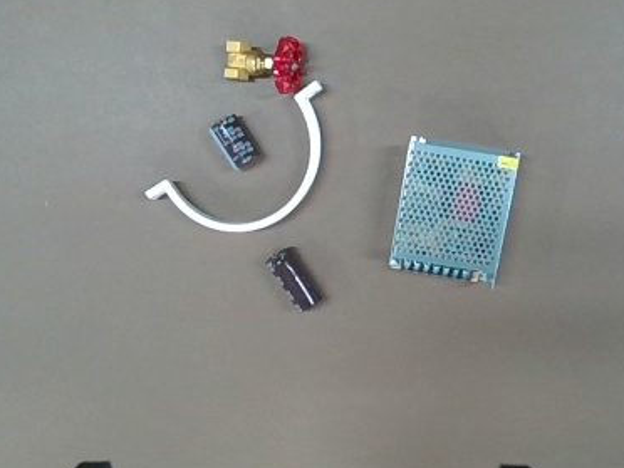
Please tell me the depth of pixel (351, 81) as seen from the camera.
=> The camera's distance to pixel (351, 81) comes out to 62.7 centimeters.
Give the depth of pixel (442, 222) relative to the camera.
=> Pixel (442, 222) lies at roughly 60.5 centimeters from the camera.
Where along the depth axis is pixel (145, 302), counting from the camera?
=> From the lens, pixel (145, 302) is about 67.8 centimeters away.
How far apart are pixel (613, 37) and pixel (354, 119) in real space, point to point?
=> The real-world distance between pixel (613, 37) and pixel (354, 119) is approximately 25.4 centimeters.
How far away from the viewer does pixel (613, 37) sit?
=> Pixel (613, 37) sits 59.8 centimeters from the camera.
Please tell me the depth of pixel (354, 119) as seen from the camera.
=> Pixel (354, 119) appears at a camera distance of 63.2 centimeters.
